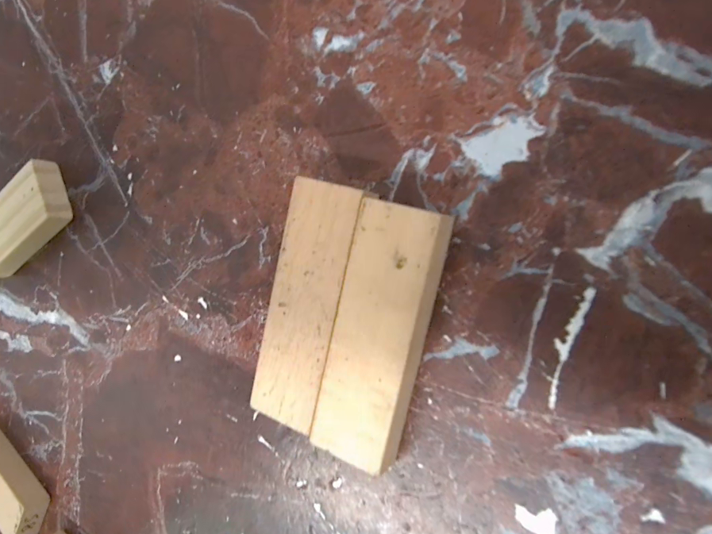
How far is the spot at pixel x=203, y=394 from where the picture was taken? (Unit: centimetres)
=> 20.8 centimetres from the camera.
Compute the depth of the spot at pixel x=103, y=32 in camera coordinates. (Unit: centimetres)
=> Close to 23.1 centimetres.
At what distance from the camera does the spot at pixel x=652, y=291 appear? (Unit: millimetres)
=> That's 146 millimetres.
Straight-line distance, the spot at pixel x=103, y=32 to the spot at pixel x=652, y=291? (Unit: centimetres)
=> It comes to 23.2 centimetres.
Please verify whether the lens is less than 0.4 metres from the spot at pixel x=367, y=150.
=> yep
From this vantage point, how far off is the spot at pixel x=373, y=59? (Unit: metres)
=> The depth is 0.177 metres.
